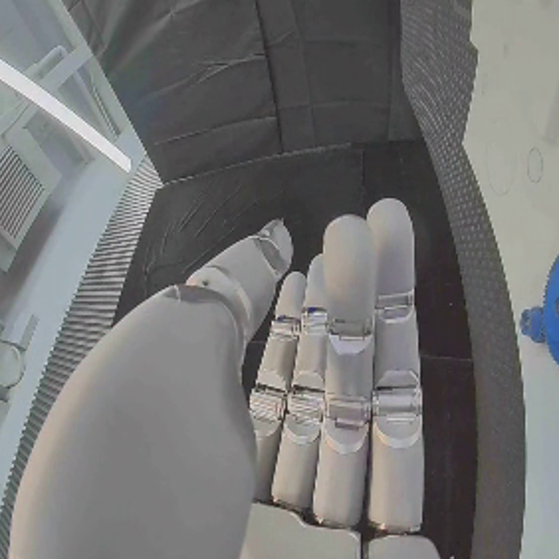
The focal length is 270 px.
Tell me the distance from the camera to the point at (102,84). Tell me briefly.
About 195.4 centimeters from the camera.
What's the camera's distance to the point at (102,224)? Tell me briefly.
About 141.8 centimeters.
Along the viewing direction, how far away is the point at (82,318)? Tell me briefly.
Close to 105.6 centimeters.
